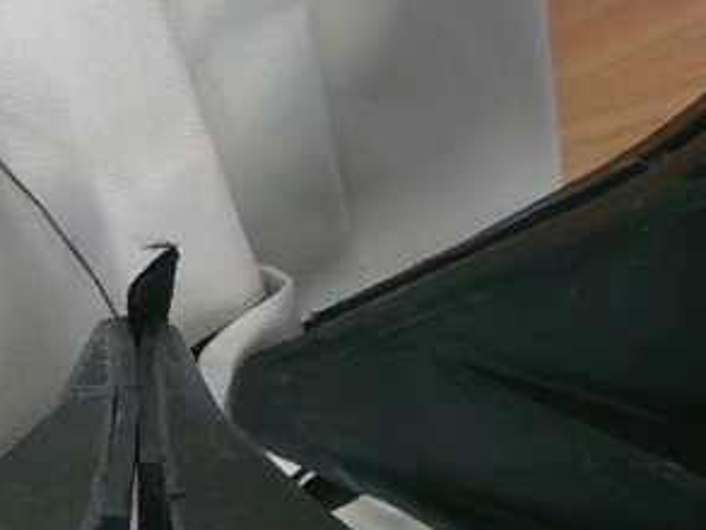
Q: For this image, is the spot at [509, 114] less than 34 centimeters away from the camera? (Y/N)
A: Y
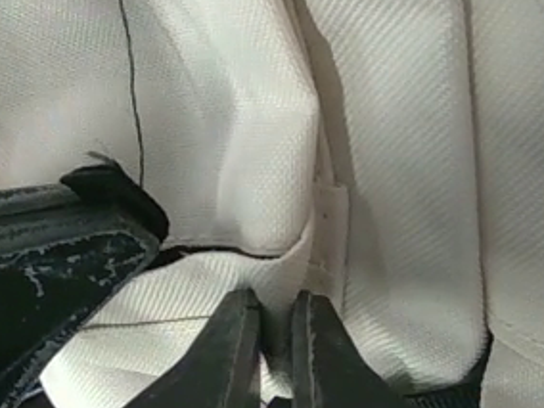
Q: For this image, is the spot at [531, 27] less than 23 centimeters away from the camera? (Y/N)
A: Y
